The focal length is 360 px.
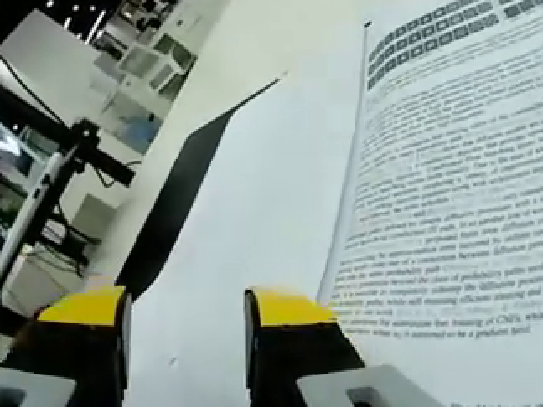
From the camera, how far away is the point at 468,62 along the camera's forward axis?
141 mm

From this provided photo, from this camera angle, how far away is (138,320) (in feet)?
0.873

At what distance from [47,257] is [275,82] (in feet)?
4.819

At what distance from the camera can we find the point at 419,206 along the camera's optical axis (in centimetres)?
13.4

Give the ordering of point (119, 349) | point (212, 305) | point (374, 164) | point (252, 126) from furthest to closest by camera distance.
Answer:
point (252, 126), point (212, 305), point (374, 164), point (119, 349)

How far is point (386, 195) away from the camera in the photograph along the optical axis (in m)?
0.151

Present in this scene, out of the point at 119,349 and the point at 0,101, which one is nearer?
the point at 119,349

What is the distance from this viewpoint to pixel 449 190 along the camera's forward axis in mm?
126

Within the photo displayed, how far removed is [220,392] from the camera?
155 mm

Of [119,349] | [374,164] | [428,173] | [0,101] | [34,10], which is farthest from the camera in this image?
[34,10]

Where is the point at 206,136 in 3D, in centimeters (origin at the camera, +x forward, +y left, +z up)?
(39.4, 7.3, 7.6)

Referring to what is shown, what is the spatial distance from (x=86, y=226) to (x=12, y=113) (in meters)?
1.362

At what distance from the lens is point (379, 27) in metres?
0.215

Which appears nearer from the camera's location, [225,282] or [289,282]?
[289,282]

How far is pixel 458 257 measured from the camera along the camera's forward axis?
0.110 m

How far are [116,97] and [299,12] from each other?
3.910 m

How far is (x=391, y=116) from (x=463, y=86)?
43 millimetres

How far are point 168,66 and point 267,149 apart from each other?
9.906 ft

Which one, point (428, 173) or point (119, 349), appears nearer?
point (119, 349)

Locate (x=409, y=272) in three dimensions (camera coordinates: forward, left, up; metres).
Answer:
(0.123, -0.052, -0.026)

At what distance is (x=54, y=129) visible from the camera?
20.88 inches

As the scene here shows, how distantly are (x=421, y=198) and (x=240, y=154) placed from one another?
0.187m

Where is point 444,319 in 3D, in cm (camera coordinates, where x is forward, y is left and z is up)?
(10.2, -5.8, -3.9)
